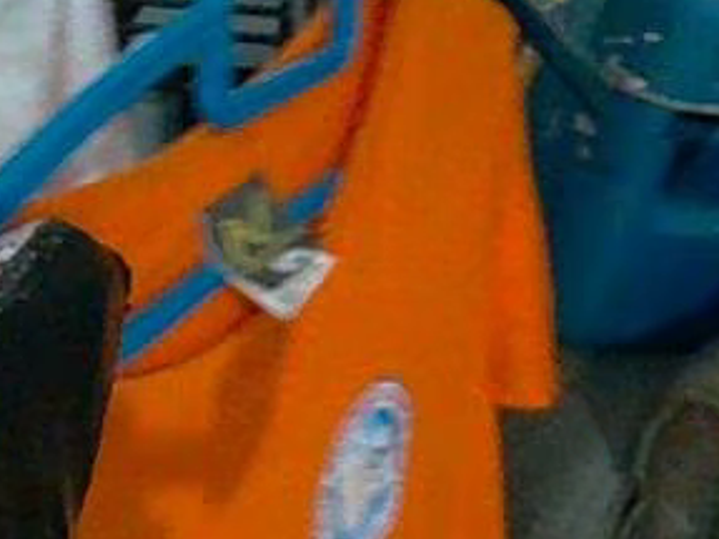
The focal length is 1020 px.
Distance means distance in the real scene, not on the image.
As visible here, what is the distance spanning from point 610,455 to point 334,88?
40.4 cm

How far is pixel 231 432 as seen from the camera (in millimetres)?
309

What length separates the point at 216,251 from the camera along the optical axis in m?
0.272

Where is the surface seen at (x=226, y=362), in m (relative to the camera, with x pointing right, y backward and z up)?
(-0.040, -0.308, -0.028)

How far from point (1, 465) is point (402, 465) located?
32.2 centimetres

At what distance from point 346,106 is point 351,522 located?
14.8 cm

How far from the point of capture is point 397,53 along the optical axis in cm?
34.1

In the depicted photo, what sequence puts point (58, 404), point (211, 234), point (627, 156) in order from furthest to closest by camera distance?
point (627, 156) > point (211, 234) > point (58, 404)

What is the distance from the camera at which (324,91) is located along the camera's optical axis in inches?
12.28

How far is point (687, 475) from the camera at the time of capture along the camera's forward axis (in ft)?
1.963

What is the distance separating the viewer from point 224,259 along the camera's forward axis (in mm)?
273

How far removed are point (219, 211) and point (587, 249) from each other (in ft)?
1.367

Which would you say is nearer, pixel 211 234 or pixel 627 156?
pixel 211 234

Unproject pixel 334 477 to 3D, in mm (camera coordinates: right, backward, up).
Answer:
(-9, -347, -71)

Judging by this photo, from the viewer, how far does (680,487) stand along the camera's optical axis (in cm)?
60.6

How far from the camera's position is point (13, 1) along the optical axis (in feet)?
1.338

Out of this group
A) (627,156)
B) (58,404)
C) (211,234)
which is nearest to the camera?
(58,404)

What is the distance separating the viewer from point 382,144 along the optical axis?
13.19 inches

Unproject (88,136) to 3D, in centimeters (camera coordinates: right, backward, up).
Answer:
(-5.9, -22.0, 2.9)

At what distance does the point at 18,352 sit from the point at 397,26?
0.280m

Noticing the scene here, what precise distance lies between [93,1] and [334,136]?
185mm

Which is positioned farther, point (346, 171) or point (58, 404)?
point (346, 171)
